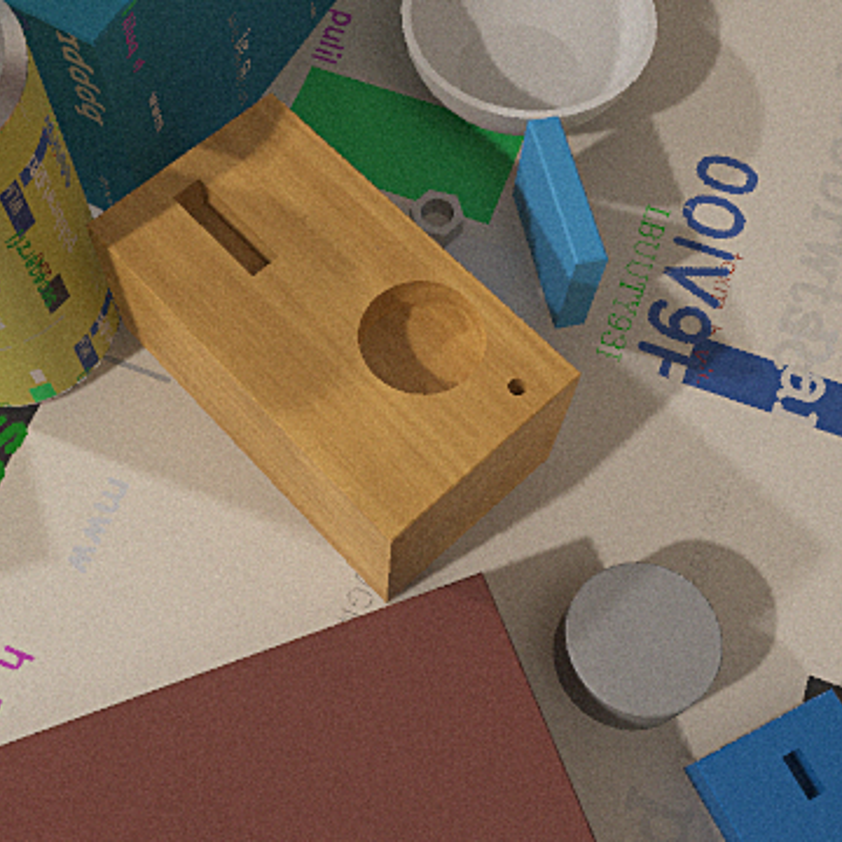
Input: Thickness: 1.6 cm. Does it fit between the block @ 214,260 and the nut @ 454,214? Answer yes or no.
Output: Yes.
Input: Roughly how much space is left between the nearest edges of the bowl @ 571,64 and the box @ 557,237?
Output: Approx. 0.6 cm.
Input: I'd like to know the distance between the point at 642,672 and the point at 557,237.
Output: Approx. 13.0 cm.
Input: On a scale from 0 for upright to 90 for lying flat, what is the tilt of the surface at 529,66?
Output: Approx. 90 deg.
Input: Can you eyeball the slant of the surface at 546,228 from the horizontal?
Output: Approx. 90 deg.
